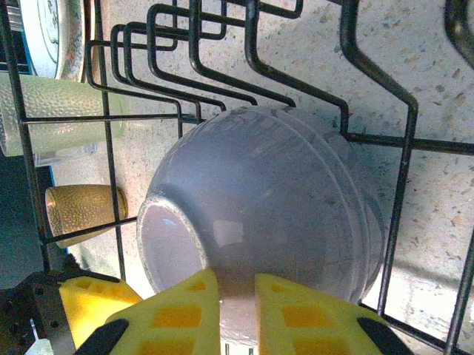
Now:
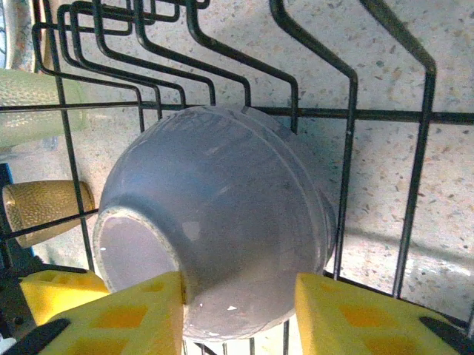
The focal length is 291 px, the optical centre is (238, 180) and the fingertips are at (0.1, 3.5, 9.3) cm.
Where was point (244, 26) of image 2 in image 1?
[290, 44]
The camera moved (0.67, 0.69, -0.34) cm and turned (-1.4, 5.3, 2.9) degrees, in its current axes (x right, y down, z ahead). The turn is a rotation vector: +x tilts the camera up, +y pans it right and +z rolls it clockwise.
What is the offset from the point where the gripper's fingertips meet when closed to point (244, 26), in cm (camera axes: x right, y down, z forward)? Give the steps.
Same point in image 1: (290, 44)
Lens distortion: small
With the camera's turn undone = (290, 44) rotated by (1.4, -5.3, -2.9) degrees = (256, 35)
Disparity in x = 256 - 244 = 12 px
Pixels from centre = 256 - 238 = 18 px
Depth = (focal length · move right - pixels from centre · move ahead) / disparity = (291 · 0.67 - 18 · (-0.34)) / 12 = (194.97 - (-6.12)) / 12 = 201.09 / 12 = 16.8 cm
Right of the camera = (x - centre x) · depth / focal length = (244 - 238) · 16.8 / 291 = 0.3 cm
Down from the camera = (y - centre y) · depth / focal length = (26 - 180) · 16.8 / 291 = -8.9 cm
Offset = (right, down, depth) - fingertips = (0.3, -8.9, 16.8) - (0.1, 3.5, 9.3) = (0.2, -12.4, 7.5) cm
If I closed now, would that point be between the fingertips? no
